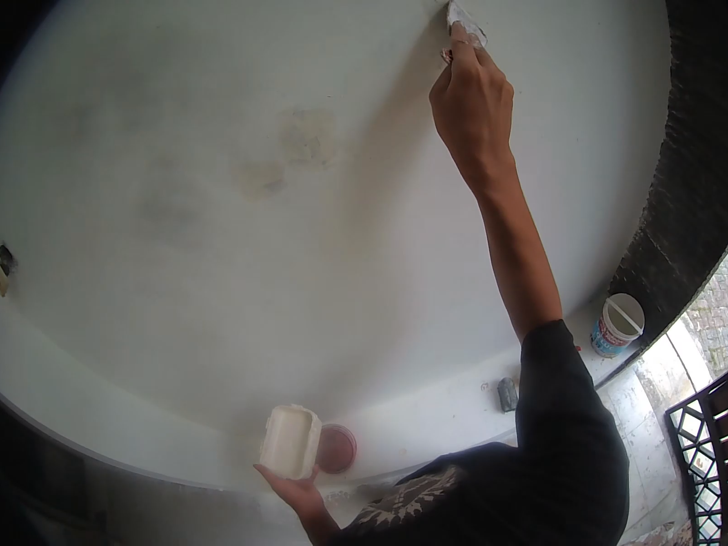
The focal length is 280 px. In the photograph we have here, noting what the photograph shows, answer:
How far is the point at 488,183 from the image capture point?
0.222 m

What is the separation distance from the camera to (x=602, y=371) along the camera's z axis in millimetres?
693

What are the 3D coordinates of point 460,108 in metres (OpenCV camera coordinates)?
(0.078, -0.139, 0.194)

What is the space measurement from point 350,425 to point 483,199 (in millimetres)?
922

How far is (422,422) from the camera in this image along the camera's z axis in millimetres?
852

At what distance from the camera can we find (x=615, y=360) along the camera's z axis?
70.4 centimetres

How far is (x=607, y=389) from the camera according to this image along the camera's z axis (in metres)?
0.999

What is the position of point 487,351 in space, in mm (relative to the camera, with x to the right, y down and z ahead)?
(422, 268, 867)

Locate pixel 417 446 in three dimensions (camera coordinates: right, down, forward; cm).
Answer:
(17.3, 58.8, 80.4)

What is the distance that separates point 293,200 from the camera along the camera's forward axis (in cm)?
34.3

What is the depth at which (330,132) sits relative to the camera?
0.949 ft

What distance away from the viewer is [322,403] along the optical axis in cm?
83.0

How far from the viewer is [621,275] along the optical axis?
733 millimetres
